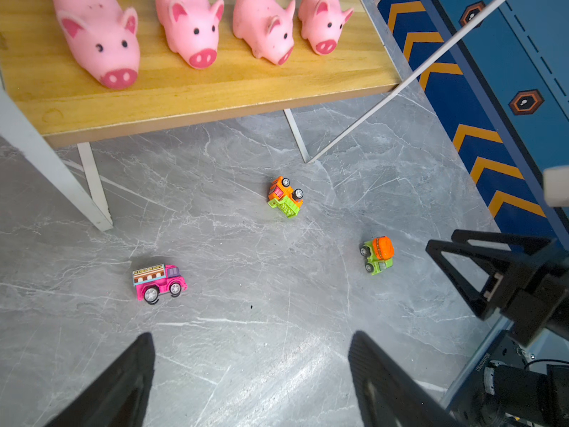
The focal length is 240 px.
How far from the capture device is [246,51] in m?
0.165

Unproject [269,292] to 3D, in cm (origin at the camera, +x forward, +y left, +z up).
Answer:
(30.0, 2.2, -9.2)

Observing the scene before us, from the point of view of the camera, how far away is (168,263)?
9.96 inches

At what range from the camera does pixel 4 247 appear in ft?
0.621

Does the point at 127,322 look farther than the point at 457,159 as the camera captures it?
No

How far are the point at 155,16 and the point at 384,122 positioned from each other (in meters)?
0.450

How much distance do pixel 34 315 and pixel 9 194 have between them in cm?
11.2

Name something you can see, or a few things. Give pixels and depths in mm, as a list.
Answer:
- orange drum (377,254): 364 mm
- pink truck (160,283): 223 mm

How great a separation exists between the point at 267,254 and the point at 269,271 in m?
0.021

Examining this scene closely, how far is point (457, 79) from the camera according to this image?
60.1 cm

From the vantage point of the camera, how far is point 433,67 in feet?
2.053

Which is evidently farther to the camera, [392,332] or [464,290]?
[392,332]

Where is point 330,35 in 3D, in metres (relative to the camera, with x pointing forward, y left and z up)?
(0.184, -0.033, 0.125)

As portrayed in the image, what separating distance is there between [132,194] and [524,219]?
30.48 inches

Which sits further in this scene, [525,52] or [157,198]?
[525,52]

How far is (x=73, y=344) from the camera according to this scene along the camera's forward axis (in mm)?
199

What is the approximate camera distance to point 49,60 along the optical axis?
10.5 centimetres

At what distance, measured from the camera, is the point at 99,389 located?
6.1 centimetres
